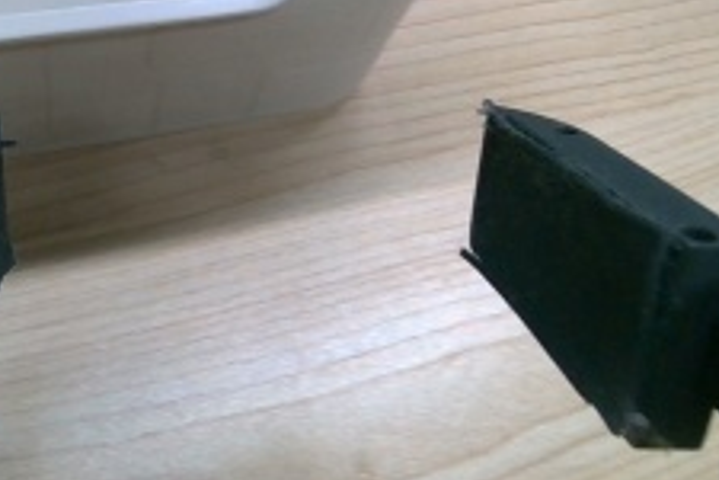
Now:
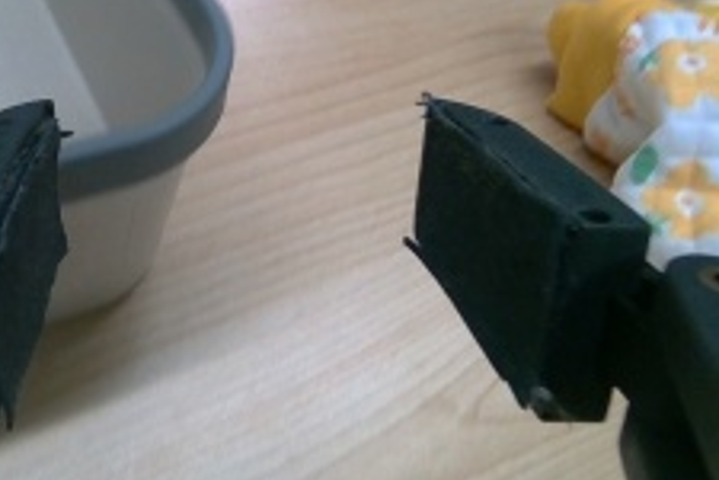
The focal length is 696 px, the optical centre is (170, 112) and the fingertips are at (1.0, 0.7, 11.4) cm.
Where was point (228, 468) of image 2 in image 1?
[446, 304]
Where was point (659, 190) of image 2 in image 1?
out of view
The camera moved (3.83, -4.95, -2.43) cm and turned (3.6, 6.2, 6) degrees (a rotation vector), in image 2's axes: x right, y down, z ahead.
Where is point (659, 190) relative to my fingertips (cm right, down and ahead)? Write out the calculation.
Same point in image 1: out of view, so can't triangulate
Depth ≈ 22.9 cm
Right of the camera ≈ 16.3 cm
Down from the camera ≈ 2.6 cm
From the fingertips = (right, down, depth) - fingertips = (16.3, 2.6, 22.9) - (1.0, 0.7, 11.4) = (15.3, 1.9, 11.5) cm
Is that point where the fingertips would close? no
